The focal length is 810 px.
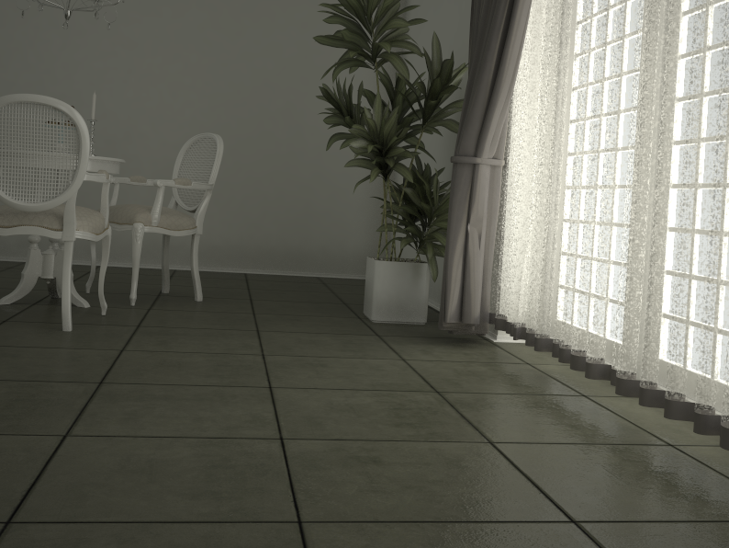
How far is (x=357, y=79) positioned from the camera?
704 cm

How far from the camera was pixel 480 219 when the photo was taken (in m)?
4.04

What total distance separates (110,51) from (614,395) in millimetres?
5206

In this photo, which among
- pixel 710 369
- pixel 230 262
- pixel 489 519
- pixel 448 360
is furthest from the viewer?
pixel 230 262

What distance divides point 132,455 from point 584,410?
62.5 inches

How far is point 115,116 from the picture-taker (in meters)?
6.73

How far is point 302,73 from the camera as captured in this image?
22.8ft

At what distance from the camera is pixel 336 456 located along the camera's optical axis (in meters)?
2.23

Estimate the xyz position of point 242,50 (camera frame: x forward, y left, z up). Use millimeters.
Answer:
(6848, 1051, 1925)

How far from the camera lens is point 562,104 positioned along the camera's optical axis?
339 cm

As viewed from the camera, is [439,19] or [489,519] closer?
[489,519]

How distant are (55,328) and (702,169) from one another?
2.88 meters

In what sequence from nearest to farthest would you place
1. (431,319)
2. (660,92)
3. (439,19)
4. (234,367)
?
(660,92)
(234,367)
(431,319)
(439,19)

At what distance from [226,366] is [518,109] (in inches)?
73.9

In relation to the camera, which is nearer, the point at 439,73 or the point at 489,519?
the point at 489,519

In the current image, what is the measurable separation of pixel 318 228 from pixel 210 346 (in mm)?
3546

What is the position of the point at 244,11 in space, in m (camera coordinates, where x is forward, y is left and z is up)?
(6.82, 1.04, 2.26)

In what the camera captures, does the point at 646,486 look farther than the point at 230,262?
No

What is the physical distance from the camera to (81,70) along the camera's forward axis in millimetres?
6649

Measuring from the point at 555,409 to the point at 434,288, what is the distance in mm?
2743

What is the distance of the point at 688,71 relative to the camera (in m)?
2.51

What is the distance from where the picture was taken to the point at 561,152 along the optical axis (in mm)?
3421

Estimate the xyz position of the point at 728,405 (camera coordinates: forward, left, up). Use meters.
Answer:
(2.18, -0.96, -0.34)
